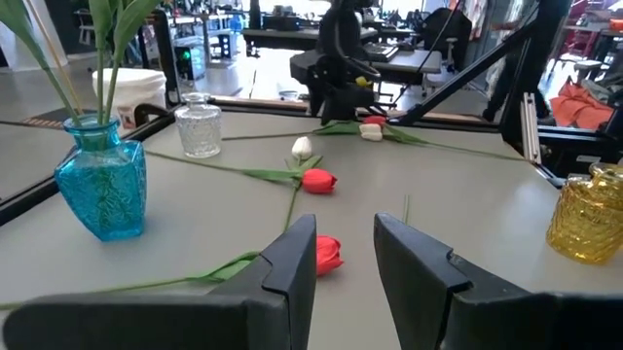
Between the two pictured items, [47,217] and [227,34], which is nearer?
[47,217]

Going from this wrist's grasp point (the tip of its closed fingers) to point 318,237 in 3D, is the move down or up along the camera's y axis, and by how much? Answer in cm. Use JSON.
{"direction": "down", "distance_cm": 3.9}

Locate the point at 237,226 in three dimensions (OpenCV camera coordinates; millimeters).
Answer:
(-90, 56, 368)

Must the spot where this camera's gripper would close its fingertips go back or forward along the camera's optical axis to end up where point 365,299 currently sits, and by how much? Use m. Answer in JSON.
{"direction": "forward", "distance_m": 0.174}

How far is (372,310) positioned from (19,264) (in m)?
0.335

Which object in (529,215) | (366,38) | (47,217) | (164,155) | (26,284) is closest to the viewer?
(26,284)

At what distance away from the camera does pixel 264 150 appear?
557 millimetres

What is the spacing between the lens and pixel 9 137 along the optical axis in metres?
2.603

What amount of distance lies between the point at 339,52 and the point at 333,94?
7.5cm

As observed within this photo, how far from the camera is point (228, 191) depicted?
1.427 ft

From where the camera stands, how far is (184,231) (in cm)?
35.5

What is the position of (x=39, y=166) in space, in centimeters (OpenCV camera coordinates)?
(-193.4, -8.1, 219.6)

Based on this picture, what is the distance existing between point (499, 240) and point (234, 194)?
33.6cm

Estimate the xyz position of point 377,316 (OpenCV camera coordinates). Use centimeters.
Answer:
(5.4, 11.8, 26.9)

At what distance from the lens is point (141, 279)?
29.1 cm

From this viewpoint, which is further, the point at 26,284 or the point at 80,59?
the point at 80,59

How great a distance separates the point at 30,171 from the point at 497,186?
9.062ft

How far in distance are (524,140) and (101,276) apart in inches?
27.76

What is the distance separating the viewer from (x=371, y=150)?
0.580 meters

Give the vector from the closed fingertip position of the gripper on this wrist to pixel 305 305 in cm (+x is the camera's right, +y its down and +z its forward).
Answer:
(-1.3, 1.5, -2.5)

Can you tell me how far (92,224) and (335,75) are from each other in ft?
1.323

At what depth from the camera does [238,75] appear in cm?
481.2

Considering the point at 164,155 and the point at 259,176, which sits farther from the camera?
the point at 164,155

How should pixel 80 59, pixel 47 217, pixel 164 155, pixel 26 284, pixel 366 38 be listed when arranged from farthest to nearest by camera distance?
pixel 80 59
pixel 366 38
pixel 164 155
pixel 47 217
pixel 26 284

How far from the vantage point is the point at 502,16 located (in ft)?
13.335

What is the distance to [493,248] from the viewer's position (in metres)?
0.355

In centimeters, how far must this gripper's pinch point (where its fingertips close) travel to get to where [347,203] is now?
31.4
